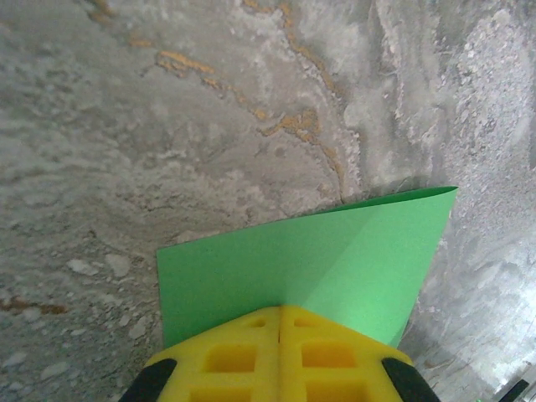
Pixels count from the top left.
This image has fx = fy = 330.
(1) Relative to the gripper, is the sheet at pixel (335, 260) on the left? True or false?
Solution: false
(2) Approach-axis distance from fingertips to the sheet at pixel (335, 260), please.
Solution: 0.009 metres from the fingertips.
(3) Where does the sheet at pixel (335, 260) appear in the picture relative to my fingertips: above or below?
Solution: The sheet at pixel (335, 260) appears above the fingertips in the picture.
